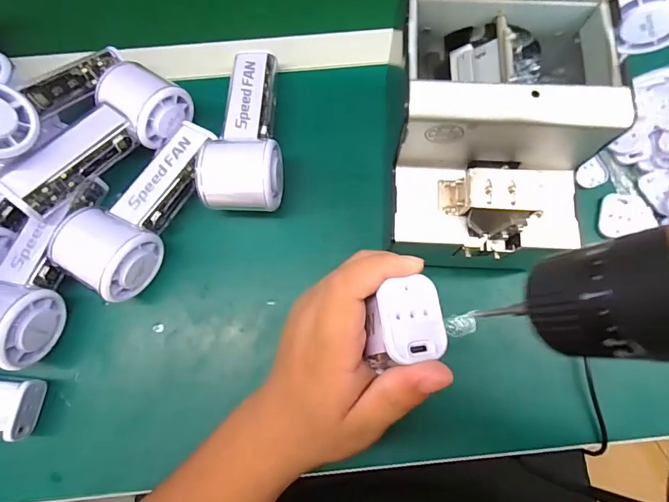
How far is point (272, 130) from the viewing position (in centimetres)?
35.8

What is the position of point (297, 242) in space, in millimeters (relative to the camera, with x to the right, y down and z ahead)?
(-32, -9, 356)

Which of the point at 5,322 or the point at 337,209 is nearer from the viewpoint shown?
the point at 5,322

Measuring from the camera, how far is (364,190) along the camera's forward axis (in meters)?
0.372

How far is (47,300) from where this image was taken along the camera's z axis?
314mm

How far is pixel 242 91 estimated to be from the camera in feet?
1.144

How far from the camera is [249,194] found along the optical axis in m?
0.315

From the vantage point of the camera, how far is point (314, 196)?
1.196 ft

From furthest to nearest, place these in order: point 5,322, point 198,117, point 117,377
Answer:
point 198,117 > point 117,377 > point 5,322

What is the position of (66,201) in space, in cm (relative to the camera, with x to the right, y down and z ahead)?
(-21.4, -4.1, 32.9)

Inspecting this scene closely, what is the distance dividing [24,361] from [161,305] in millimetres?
96

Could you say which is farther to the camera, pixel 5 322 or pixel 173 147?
pixel 173 147

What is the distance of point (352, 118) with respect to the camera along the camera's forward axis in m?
0.370

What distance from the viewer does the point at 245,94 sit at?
1.143 feet

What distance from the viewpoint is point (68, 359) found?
0.338 m

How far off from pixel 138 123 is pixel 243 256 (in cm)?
13.7

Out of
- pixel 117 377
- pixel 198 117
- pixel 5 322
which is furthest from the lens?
pixel 198 117

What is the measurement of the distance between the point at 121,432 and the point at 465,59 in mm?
366

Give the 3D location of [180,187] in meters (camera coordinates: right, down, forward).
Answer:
(-0.129, -0.054, 0.340)

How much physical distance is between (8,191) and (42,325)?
0.331 feet

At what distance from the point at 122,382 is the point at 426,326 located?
260 mm

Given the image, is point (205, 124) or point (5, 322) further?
point (205, 124)

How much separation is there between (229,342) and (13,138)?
0.218 metres
